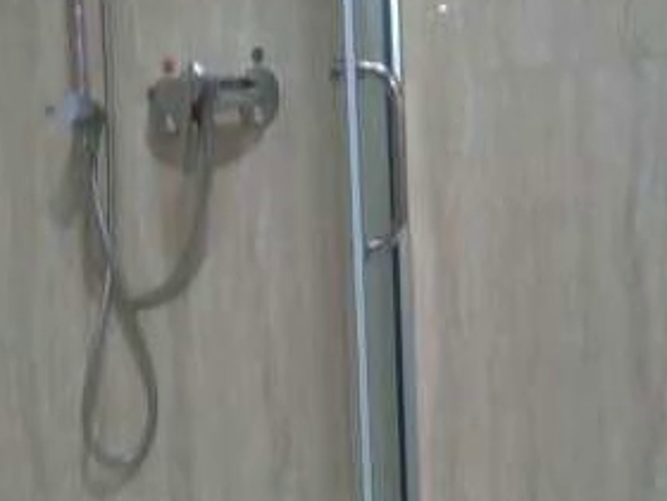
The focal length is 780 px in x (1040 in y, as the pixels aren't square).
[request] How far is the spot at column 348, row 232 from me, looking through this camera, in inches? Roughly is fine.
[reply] 33 inches.
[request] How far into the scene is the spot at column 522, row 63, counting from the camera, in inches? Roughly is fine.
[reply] 49 inches.
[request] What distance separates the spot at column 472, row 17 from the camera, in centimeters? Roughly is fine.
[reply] 125 centimeters.
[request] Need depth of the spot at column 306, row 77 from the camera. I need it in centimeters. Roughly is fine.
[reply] 125 centimeters.
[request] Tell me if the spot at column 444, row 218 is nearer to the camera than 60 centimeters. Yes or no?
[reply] No.
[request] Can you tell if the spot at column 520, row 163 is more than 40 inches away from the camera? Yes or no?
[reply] Yes.
